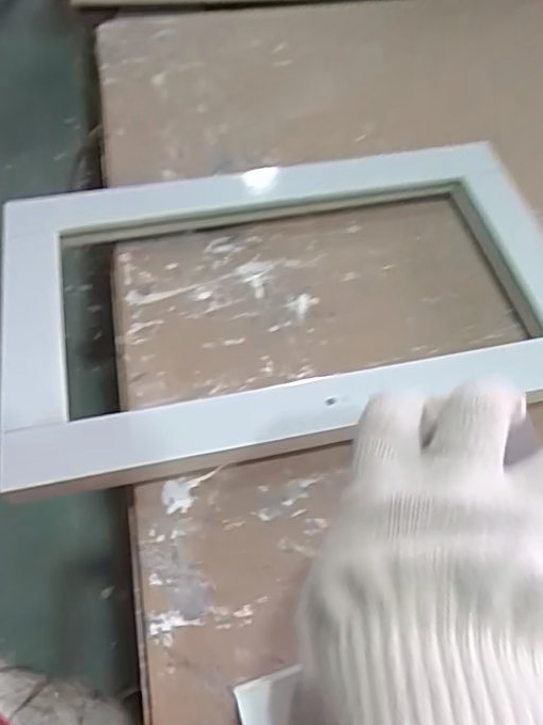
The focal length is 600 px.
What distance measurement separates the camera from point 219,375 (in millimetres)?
440

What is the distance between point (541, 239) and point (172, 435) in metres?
0.359

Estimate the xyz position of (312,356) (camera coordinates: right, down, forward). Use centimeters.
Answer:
(3.1, -0.5, 45.3)

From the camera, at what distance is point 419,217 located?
53.6 cm

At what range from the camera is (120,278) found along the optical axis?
492 mm

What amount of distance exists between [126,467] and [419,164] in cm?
36.7

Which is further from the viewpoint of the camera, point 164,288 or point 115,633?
point 115,633

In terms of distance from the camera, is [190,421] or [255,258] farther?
[255,258]

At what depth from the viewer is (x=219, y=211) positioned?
20.12 inches

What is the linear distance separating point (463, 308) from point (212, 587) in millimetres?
288

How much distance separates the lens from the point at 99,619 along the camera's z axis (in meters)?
1.079

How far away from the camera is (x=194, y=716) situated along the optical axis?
31.7 cm

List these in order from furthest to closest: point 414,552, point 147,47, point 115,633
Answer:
point 115,633 → point 147,47 → point 414,552

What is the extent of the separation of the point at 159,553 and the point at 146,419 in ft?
0.278

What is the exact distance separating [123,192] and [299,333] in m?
0.191

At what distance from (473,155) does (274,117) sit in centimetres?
20.5

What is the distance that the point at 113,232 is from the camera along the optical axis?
0.499m

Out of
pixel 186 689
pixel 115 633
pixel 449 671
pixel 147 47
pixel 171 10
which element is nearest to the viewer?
pixel 449 671

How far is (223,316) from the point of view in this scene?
0.471m

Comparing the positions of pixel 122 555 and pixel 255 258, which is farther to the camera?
pixel 122 555

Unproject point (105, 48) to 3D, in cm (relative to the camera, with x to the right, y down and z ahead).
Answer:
(-18.8, -35.4, 69.1)

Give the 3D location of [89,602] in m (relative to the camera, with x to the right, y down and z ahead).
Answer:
(-0.337, 0.444, 1.095)

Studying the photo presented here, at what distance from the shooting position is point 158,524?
37.5 cm
